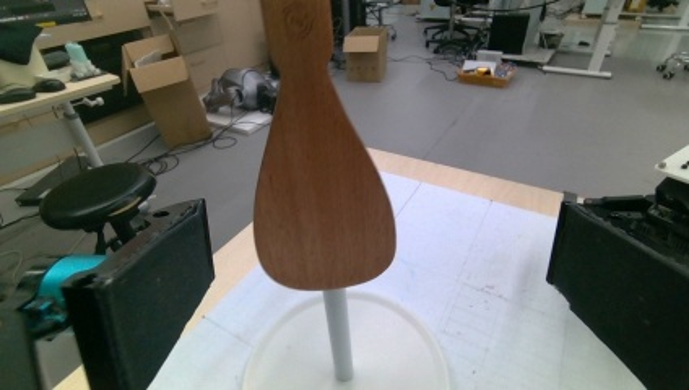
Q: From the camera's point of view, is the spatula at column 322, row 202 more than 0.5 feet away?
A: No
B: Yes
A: B: Yes
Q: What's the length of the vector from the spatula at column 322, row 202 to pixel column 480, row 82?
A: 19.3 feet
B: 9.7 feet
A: B: 9.7 feet
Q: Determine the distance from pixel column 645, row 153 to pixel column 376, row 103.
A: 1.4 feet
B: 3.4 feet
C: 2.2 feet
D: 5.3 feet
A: D: 5.3 feet
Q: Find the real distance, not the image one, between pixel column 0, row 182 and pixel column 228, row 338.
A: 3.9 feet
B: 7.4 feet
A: B: 7.4 feet
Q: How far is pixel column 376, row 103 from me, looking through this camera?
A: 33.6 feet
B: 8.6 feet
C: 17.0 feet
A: B: 8.6 feet
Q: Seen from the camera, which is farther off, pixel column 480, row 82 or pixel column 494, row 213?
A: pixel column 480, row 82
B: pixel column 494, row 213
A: A: pixel column 480, row 82
